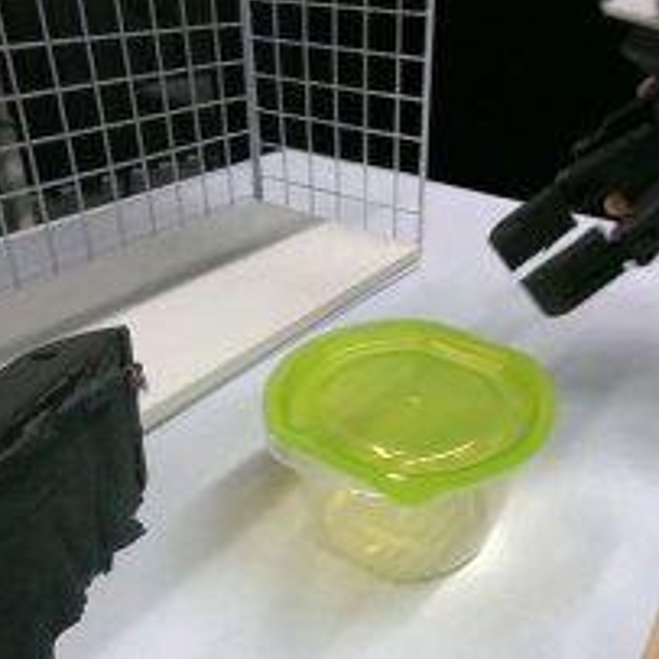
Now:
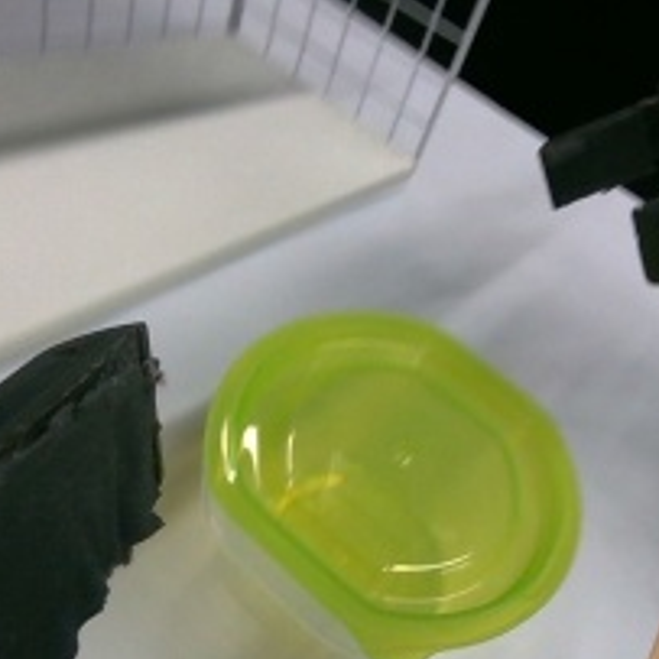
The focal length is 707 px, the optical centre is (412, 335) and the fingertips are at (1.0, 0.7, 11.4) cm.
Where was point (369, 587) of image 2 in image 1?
[397, 467]
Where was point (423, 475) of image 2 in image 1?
[430, 407]
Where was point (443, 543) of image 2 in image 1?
[453, 439]
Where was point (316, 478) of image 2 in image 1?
[350, 426]
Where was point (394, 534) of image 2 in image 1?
[412, 441]
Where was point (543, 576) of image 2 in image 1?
[530, 435]
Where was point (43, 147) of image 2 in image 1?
[134, 303]
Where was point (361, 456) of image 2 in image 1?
[381, 406]
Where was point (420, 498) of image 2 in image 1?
[430, 420]
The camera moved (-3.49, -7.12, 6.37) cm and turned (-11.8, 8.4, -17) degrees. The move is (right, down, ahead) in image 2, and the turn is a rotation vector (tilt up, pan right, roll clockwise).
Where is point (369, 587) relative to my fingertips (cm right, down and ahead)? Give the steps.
Match in image 1: (397, 467)
Lens distortion: small
With the camera's turn undone = (397, 467) rotated by (11.8, -8.4, 17) degrees = (278, 297)
Shift in y = 297 - 587 = -290 px
Pixels from centre = 297 - 335 = -38 px
Depth = (focal length * move down - pixels from centre * move ahead) / shift = (707 * (-7.12) - (-38) * 6.37) / (-290) = (-5033.84 - (-242.06)) / (-290) = -4791.78 / (-290) = 16.5 cm
Right of the camera = (x - centre x) * depth / focal length = (369 - 412) * 16.5 / 707 = -1.0 cm
Down from the camera = (y - centre y) * depth / focal length = (587 - 335) * 16.5 / 707 = 5.9 cm
Offset = (right, down, depth) - fingertips = (-1.0, 5.9, 16.5) - (1.0, 0.7, 11.4) = (-2.0, 5.2, 5.1) cm
Between the fingers? no
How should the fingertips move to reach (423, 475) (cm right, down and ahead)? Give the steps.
Match in image 1: (430, 407)
Lens distortion: small
With the camera's turn undone = (430, 407) rotated by (11.8, -8.4, 17) degrees = (327, 249)
Shift in y = 249 - 475 = -226 px
Pixels from centre = 249 - 335 = -86 px
Depth = (focal length * move down - pixels from centre * move ahead) / shift = (707 * (-7.12) - (-86) * 6.37) / (-226) = (-5033.84 - (-547.82)) / (-226) = -4486.02 / (-226) = 19.8 cm
Right of the camera = (x - centre x) * depth / focal length = (423 - 412) * 19.8 / 707 = 0.3 cm
Down from the camera = (y - centre y) * depth / focal length = (475 - 335) * 19.8 / 707 = 3.9 cm
Offset = (right, down, depth) - fingertips = (0.3, 3.9, 19.8) - (1.0, 0.7, 11.4) = (-0.7, 3.2, 8.4) cm
Between the fingers? no
